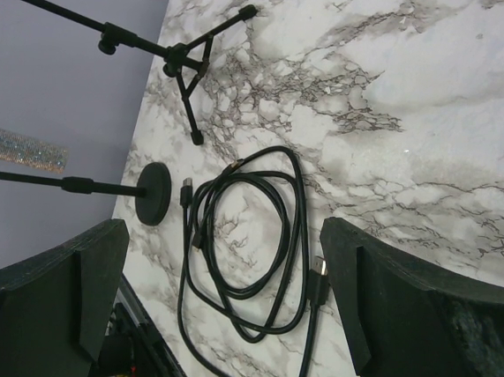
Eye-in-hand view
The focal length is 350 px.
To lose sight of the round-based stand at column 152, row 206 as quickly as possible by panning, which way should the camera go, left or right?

right

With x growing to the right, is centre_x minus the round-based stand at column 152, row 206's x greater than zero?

yes

